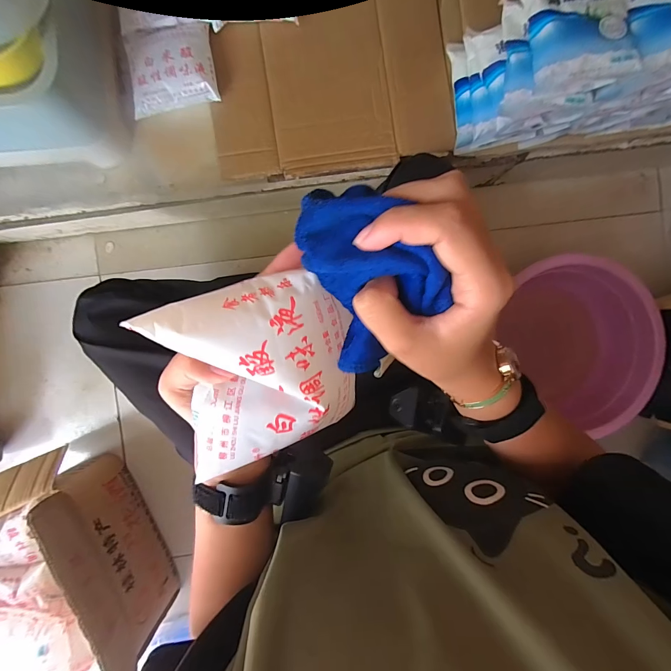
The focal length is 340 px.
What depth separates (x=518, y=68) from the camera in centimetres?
43.9

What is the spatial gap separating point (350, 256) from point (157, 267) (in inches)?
27.21

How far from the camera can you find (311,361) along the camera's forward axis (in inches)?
7.42

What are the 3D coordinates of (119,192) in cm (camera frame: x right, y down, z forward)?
(-35.0, -23.2, 54.5)

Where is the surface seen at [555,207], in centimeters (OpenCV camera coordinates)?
(48.3, -28.2, 74.2)

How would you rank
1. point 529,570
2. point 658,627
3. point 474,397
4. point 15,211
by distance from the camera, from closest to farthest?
point 658,627, point 529,570, point 474,397, point 15,211

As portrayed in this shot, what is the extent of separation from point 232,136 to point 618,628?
656 millimetres

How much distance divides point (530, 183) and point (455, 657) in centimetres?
80.8

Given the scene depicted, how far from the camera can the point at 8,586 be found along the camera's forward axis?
1.648 feet

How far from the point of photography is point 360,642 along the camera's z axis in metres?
0.173

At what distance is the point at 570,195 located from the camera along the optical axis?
731 millimetres

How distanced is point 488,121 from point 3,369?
1020 millimetres

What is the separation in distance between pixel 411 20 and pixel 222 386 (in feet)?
2.196

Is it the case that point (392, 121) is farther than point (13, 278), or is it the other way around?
point (13, 278)

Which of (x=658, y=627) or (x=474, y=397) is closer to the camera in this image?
(x=658, y=627)

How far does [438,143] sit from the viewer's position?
55.0 centimetres

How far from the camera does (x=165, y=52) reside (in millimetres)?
502

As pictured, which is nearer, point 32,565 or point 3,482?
point 32,565

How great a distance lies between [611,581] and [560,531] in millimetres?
32

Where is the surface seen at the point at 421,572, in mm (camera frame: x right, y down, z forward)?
(50, 139, 198)

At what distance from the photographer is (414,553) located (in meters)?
0.209

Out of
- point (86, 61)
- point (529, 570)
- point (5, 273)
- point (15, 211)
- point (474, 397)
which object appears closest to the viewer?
point (529, 570)

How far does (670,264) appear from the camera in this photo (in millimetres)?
763
